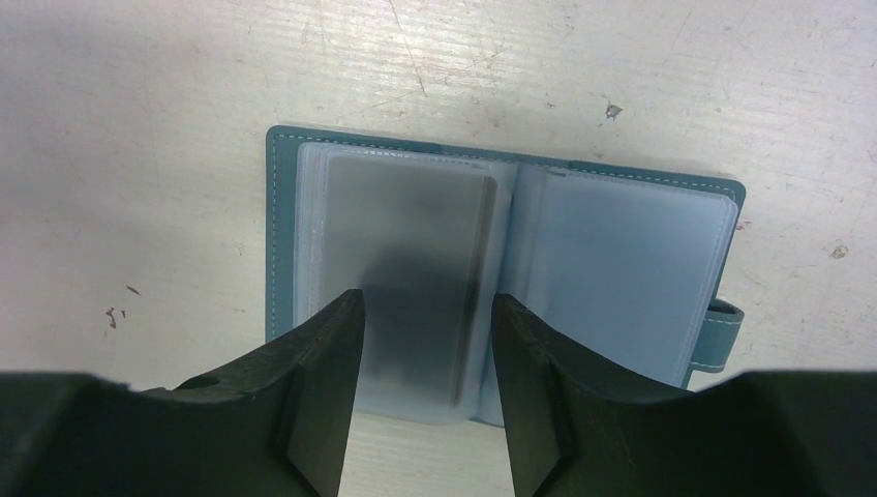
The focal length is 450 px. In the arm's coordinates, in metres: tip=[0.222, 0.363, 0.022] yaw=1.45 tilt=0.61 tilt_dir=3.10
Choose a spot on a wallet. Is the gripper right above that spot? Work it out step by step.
Wallet: pixel (433, 225)
Where the gripper would land: (426, 298)
Offset right in the image ≈ 0.003 m
Offset up in the image ≈ 0.026 m
Image right, in the arm's axes = (cos(yaw), sin(yaw)) = (cos(1.45), sin(1.45)) = (0.121, 0.993)
Image up, in the arm's axes = (-sin(yaw), cos(yaw)) = (-0.993, 0.121)
Move = offset right * image right + offset up * image up = 0.003 * (0.121, 0.993) + 0.026 * (-0.993, 0.121) = (-0.025, 0.006) m
Target = tip + move = (0.222, 0.363) + (-0.025, 0.006) = (0.197, 0.369) m
Distance to move = sqrt((-0.025)^2 + 0.006^2) = 0.026 m
Lined up (within 0.02 m)? 0.026 >= 0.02, so no
